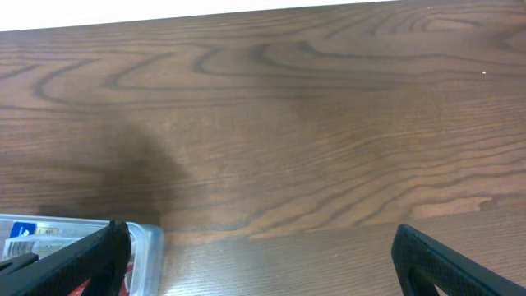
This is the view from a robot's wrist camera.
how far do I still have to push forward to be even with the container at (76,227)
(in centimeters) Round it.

I'd say 18 cm.

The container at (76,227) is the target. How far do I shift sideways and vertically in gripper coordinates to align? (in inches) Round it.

You'd move 9 in left and 6 in down.

